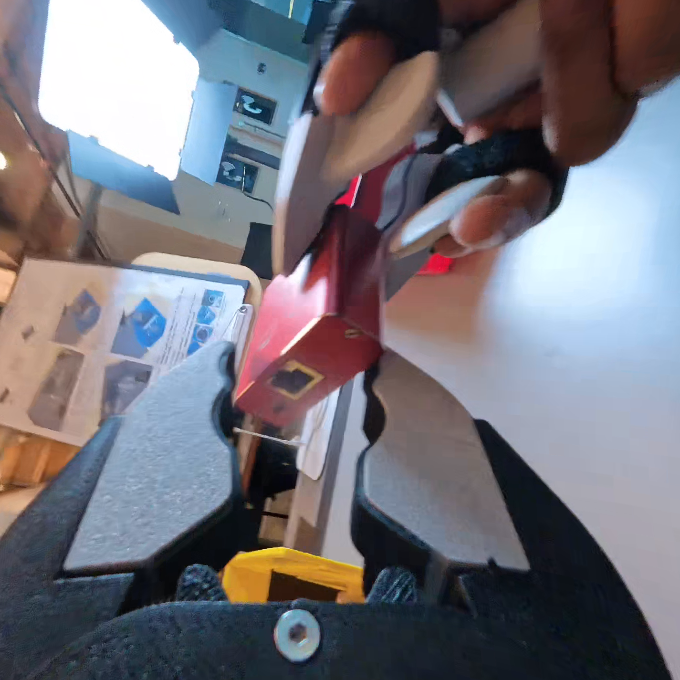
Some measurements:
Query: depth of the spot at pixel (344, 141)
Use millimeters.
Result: Around 135 millimeters
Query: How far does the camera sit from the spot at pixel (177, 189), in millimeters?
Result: Around 4938 millimeters
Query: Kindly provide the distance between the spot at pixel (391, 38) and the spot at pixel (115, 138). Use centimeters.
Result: Around 64.8 centimeters
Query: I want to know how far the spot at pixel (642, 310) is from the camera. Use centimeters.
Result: Around 17.7 centimeters
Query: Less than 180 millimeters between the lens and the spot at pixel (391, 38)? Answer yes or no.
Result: Yes
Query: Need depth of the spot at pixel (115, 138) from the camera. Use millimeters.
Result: Around 605 millimeters
